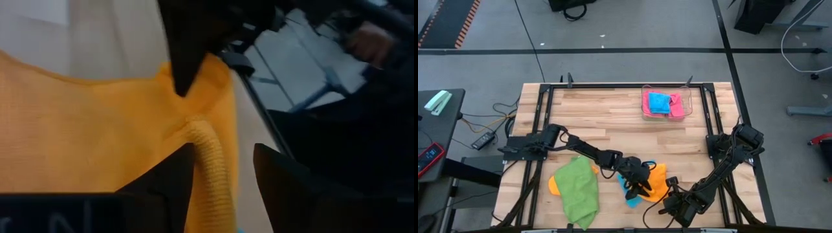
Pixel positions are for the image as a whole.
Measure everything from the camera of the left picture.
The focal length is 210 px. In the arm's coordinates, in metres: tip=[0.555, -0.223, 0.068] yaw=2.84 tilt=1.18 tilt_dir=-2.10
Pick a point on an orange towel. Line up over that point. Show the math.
Orange towel: at (97, 129)
Spot straight below the gripper: (220, 162)
Offset right in the picture ≈ -0.068 m
Offset up in the picture ≈ 0.031 m
Picture right, in the arm's axes = (cos(yaw), sin(yaw)) = (cos(2.84), sin(2.84)) = (-0.955, 0.297)
Picture up, in the arm's axes = (-sin(yaw), cos(yaw)) = (-0.297, -0.955)
Move = offset right × picture right + offset up × picture up = -0.068 × (-0.955, 0.297) + 0.031 × (-0.297, -0.955) = (0.056, -0.050) m
Target = tip + move = (0.555, -0.223) + (0.056, -0.050) = (0.611, -0.273) m
Distance to move = √(0.056² + (-0.050)²) = 0.075 m
Lined up before moving (within 0.02 m)? 0.075 ≥ 0.02, so no
